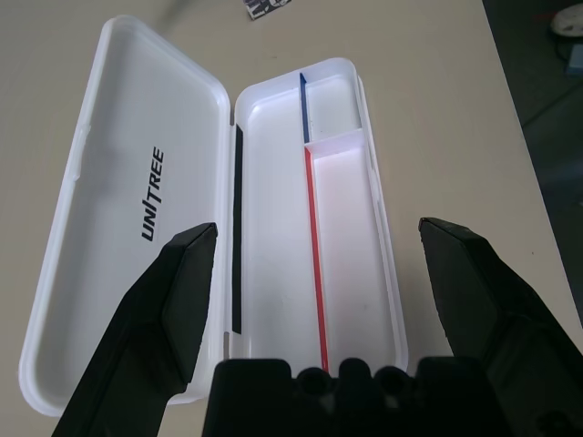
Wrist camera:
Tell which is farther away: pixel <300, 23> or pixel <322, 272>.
pixel <300, 23>
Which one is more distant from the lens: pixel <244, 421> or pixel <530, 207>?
pixel <530, 207>
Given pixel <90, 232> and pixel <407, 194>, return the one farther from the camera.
pixel <407, 194>
